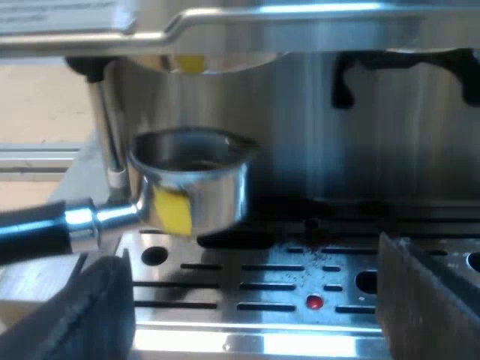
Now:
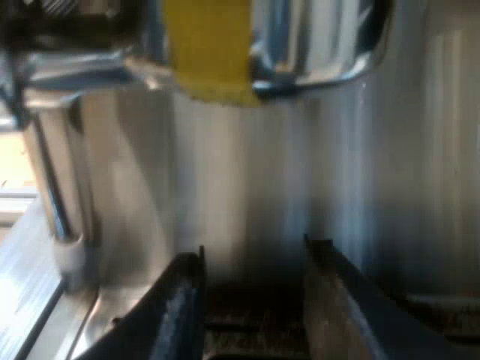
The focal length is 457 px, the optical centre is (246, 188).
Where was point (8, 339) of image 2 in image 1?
hidden
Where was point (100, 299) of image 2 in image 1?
hidden
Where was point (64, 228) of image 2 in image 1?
[116, 163]
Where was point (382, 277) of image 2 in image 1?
[300, 189]
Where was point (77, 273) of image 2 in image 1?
[121, 191]
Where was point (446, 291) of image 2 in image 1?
[336, 195]
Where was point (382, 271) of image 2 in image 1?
[299, 185]
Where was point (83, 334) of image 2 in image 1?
hidden
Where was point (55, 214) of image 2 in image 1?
[110, 155]
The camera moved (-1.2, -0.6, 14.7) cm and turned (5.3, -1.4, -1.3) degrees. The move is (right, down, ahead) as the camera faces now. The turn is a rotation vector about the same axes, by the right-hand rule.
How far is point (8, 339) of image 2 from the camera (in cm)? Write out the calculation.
Same point in image 1: hidden, so can't triangulate
Depth: about 21.1 cm
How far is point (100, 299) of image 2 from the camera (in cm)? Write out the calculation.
Same point in image 1: hidden, so can't triangulate
Depth: about 22.0 cm
